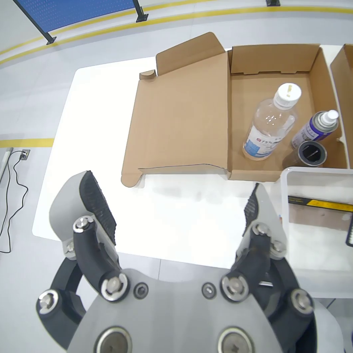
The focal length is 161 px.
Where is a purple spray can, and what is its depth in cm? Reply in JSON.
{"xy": [313, 128], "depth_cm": 28.0}
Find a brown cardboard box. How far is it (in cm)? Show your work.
Position in the image: (271, 60)
Opposite edges: (133, 111), (335, 103)
Span in pixels = sqrt((335 - 133)**2 + (111 - 103)**2) = 202 px
Real span ~ 48.9 cm
Depth = focal length * real span / span in pixels = 161 * 48.9 / 202 = 39.0 cm
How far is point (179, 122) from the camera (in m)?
0.395
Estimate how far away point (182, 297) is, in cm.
5.4
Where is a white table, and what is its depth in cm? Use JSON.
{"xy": [94, 100], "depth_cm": 51.7}
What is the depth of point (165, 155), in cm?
38.8
